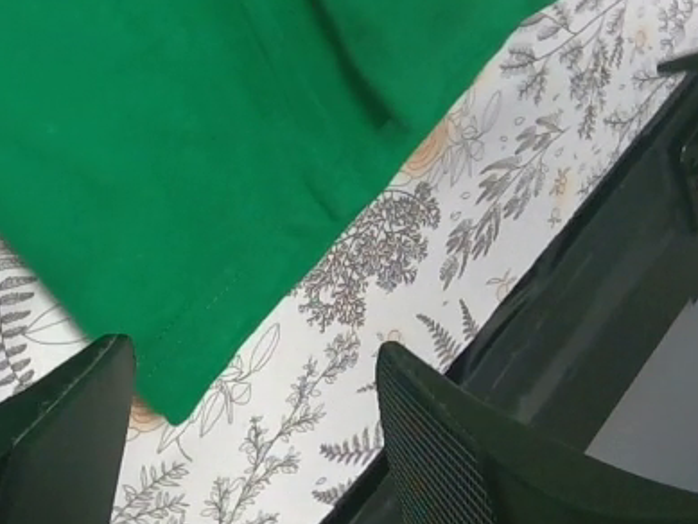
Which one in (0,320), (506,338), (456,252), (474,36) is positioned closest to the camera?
(0,320)

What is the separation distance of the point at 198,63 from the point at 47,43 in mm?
48

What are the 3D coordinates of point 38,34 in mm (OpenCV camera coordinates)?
(-86, -64, 187)

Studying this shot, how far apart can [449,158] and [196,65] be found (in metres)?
0.131

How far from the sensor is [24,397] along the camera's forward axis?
0.328ft

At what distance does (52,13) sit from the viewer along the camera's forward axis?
18.8 cm

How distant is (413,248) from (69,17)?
6.68 inches

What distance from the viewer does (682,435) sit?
1.719 feet

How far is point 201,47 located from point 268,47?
0.025 m

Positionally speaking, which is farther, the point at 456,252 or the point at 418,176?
the point at 456,252

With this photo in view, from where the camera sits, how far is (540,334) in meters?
0.385

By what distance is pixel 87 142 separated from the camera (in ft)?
0.662

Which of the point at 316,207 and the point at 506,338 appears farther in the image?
the point at 506,338

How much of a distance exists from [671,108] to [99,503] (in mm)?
414

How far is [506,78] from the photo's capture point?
12.96 inches

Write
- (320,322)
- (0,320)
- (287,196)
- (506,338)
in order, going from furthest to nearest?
1. (506,338)
2. (320,322)
3. (287,196)
4. (0,320)

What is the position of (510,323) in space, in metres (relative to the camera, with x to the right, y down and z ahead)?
(0.080, 0.031, 0.365)

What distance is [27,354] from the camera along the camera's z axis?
0.667 ft

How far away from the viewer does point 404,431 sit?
118mm

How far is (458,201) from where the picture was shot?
0.321 meters

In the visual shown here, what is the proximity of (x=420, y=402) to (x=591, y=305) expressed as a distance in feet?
1.080

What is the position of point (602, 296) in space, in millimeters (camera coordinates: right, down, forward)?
(141, 20, 418)

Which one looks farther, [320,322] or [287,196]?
[320,322]
